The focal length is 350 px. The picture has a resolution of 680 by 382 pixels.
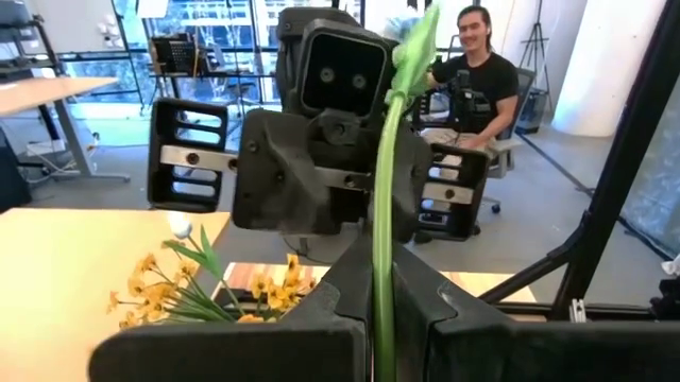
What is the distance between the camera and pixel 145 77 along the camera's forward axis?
4.25 m

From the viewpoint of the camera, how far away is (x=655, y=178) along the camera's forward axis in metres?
2.38

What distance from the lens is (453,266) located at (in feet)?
7.43

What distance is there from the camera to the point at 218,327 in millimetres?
36

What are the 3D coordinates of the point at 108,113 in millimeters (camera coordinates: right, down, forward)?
(-3155, -1096, 4586)

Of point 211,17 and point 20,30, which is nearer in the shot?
point 20,30

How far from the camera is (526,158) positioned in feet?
12.97

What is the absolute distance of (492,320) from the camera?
0.06 meters

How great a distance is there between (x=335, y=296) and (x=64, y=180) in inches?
163.30

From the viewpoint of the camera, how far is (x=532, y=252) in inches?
94.32

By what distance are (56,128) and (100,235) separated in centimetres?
337.2

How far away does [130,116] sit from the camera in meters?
4.67

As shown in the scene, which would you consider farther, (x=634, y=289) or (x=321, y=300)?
(x=634, y=289)

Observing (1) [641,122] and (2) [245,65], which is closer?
(1) [641,122]

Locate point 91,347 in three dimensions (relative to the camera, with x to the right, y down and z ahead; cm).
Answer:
(-49.8, 30.4, 67.4)

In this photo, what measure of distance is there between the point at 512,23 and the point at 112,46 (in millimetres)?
4612

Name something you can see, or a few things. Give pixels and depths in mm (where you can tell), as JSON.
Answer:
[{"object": "seated person", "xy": [473, 64]}, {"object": "stem", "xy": [380, 255], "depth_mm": 91}]

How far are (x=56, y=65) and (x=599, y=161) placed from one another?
19.029 feet
